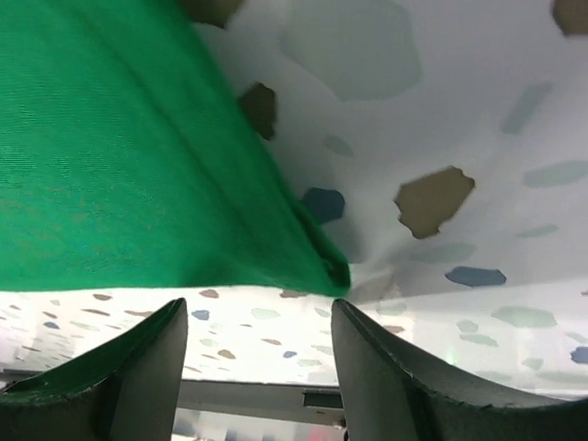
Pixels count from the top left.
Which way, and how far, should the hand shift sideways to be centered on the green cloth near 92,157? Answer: Left by 40 millimeters.
